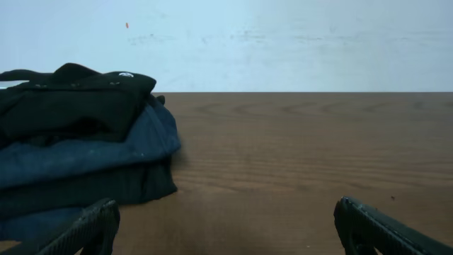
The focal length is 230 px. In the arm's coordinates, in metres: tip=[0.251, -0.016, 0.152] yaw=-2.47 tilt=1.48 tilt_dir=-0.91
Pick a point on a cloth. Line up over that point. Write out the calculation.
Cloth: pixel (33, 163)
Where the gripper would land: below the image
Offset right in the image ≈ -0.196 m
Offset up in the image ≈ 0.116 m
Image right, in the arm's axes = (cos(yaw), sin(yaw)) = (cos(-2.47), sin(-2.47)) = (-0.783, -0.622)
Image up, in the arm's axes = (-sin(yaw), cos(yaw)) = (0.622, -0.783)
Move = offset right · image right + offset up · image up = -0.196 · (-0.783, -0.622) + 0.116 · (0.622, -0.783) = (0.226, 0.031) m
New position = tip + move = (0.251, -0.016) + (0.226, 0.031) = (0.477, 0.015) m
Distance to move = √(0.226² + 0.031²) = 0.228 m
Lined up to begin with (within 0.02 m)? 0.228 ≥ 0.02, so no
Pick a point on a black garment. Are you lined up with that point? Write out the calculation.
Black garment: pixel (78, 103)
Where the gripper would land: below the image
Offset right in the image ≈ -0.168 m
Offset up in the image ≈ 0.172 m
Image right, in the arm's axes = (cos(yaw), sin(yaw)) = (cos(-2.47), sin(-2.47)) = (-0.783, -0.622)
Image up, in the arm's axes = (-sin(yaw), cos(yaw)) = (0.622, -0.783)
Move = offset right · image right + offset up · image up = -0.168 · (-0.783, -0.622) + 0.172 · (0.622, -0.783) = (0.239, -0.030) m
New position = tip + move = (0.251, -0.016) + (0.239, -0.030) = (0.490, -0.046) m
Distance to move = √(0.239² + (-0.030)²) = 0.241 m
Lined up (within 0.02 m)? 0.241 ≥ 0.02, so no
